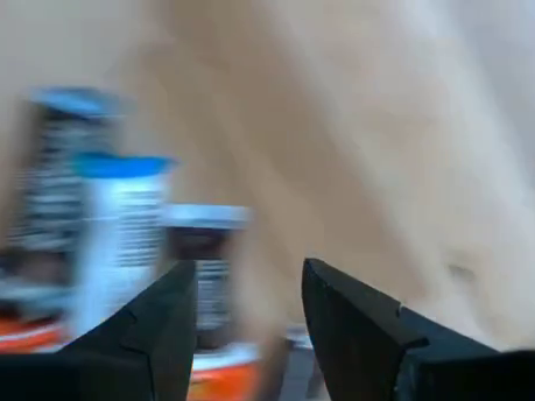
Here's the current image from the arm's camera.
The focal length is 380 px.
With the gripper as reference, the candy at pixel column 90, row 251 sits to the left.
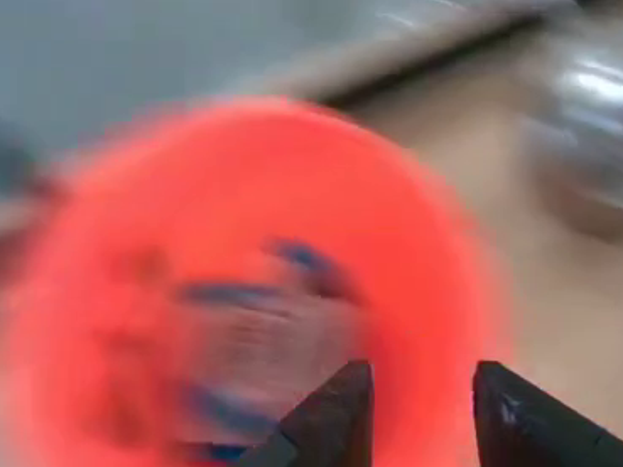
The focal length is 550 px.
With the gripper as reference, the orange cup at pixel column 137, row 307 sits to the left.
